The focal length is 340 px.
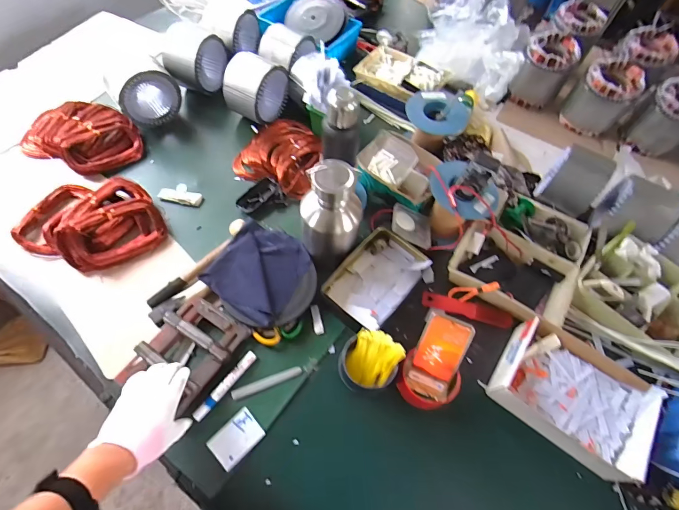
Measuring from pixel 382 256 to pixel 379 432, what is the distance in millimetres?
359

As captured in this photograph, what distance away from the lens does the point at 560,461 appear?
0.624 metres

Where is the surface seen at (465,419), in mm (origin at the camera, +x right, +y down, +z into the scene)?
(246, 321, 667)

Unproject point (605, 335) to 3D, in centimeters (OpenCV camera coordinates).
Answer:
(57.6, 17.5, 74.0)

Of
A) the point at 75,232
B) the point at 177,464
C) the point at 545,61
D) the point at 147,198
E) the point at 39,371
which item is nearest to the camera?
the point at 177,464

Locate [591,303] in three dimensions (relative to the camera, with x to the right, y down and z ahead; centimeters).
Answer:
(54.0, 10.4, 73.4)

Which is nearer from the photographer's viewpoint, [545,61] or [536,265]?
[536,265]

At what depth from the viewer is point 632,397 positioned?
2.084 ft

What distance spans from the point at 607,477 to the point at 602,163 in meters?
0.657

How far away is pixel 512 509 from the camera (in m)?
0.613

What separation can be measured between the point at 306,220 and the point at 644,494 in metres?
0.792

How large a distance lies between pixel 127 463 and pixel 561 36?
4.702 feet

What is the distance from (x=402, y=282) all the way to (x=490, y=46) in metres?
0.897

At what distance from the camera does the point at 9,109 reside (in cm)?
97.2

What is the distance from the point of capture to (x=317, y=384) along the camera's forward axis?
25.83 inches

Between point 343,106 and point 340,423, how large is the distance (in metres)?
0.585

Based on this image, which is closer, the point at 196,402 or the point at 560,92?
the point at 196,402

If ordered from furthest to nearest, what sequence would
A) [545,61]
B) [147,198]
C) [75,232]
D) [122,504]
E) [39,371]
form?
1. [39,371]
2. [122,504]
3. [545,61]
4. [147,198]
5. [75,232]

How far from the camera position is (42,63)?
1.035 meters

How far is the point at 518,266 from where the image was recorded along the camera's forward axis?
79.3cm

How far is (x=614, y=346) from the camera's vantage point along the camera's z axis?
0.763 meters

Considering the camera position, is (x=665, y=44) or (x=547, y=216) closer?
(x=547, y=216)

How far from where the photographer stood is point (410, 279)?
74.0 centimetres
